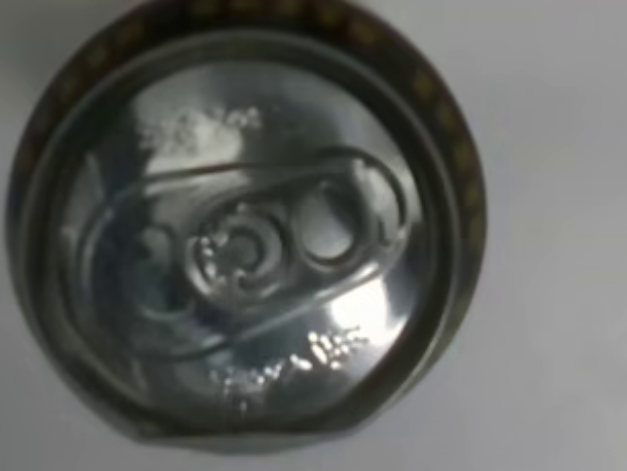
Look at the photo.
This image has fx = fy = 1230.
Camera distance of pixel 525,338? (in m)
=> 0.265
Not the pixel distance, the real one: how far is pixel 11,93 from pixel 599,449? (in m)
=> 0.146
depth from camera for pixel 87,432
(in m)
=> 0.273
What's the depth of pixel 554,416 in this frame? (in m)
=> 0.267
Tell me the distance from the viewpoint to pixel 11,93. (in m)
=> 0.262
